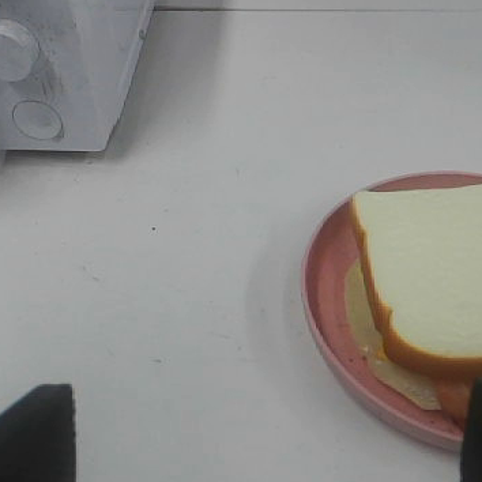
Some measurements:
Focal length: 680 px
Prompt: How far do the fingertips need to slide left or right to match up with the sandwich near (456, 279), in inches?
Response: The side offset from the fingertips to the sandwich near (456, 279) works out to 4.4 inches right.

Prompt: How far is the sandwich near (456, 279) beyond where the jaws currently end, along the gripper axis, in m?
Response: The forward offset of the sandwich near (456, 279) from the gripper's fingertips along the gripper's pointing direction is 0.251 meters.

